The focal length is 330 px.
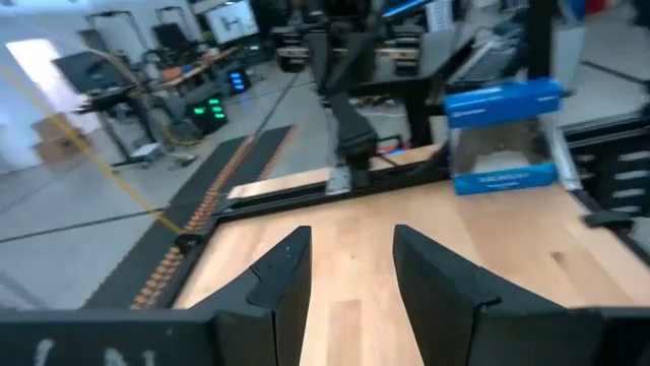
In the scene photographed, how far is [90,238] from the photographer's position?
9.526 feet

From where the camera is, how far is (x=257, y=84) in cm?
643.2

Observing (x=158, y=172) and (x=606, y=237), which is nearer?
(x=606, y=237)

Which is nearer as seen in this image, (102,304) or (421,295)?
(421,295)

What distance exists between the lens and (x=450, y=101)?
57.4 cm

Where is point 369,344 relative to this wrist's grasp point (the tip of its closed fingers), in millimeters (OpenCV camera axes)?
(44, 188, 320)

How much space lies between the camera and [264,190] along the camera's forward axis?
2.861 feet

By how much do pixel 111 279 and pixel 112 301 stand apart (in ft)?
0.92

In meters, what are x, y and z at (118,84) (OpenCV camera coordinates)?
(-2.537, -1.229, 3.950)

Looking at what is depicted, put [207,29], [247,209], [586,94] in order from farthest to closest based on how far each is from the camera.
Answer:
[207,29], [586,94], [247,209]

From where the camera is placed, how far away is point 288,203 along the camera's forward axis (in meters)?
0.77

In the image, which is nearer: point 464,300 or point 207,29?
point 464,300

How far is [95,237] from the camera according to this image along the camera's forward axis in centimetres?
289.8

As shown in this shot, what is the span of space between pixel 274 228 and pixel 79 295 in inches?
87.70

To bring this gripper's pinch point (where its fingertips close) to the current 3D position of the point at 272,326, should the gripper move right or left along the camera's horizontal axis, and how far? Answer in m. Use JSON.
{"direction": "left", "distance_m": 0.020}

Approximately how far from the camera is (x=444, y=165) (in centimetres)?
70.8

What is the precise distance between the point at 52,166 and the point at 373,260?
667.8 cm

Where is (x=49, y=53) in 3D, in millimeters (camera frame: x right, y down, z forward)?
(-3627, -1731, 4242)

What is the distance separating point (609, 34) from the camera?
12.033ft

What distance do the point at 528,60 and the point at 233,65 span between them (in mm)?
5903

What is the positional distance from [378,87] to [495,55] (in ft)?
1.32

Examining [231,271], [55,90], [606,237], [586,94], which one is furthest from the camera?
[55,90]

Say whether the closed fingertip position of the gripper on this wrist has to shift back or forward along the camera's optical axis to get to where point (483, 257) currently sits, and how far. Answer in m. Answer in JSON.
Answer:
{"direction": "forward", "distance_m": 0.390}

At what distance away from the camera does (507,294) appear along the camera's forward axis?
0.201 feet

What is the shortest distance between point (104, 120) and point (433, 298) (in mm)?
4914

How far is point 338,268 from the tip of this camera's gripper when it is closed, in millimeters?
472

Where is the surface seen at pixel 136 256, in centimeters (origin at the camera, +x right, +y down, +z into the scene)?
(-141.3, 52.0, 241.6)
